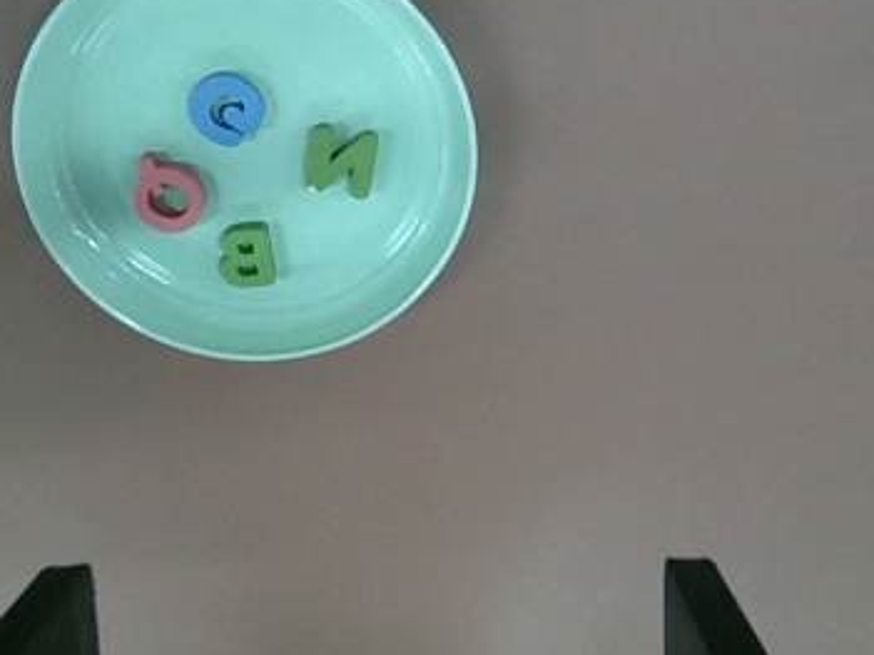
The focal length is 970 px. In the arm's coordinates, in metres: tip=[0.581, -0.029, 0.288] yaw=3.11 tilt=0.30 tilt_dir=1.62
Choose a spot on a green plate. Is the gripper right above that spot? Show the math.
Green plate: at (377, 38)
Where the gripper would land: (394, 98)
Gap right in the image ≈ -0.007 m
Gap up in the image ≈ 0.027 m
Image right, in the arm's axes = (cos(yaw), sin(yaw)) = (cos(3.11), sin(3.11)) = (-1.000, 0.032)
Image up, in the arm's axes = (-sin(yaw), cos(yaw)) = (-0.032, -1.000)
Move = gap right · image right + gap up · image up = -0.007 · (-1.000, 0.032) + 0.027 · (-0.032, -1.000) = (0.006, -0.027) m
New position = tip + move = (0.581, -0.029) + (0.006, -0.027) = (0.587, -0.056) m
Distance to move = √(0.006² + (-0.027)²) = 0.028 m
Lined up (within 0.02 m)? 0.028 ≥ 0.02, so no
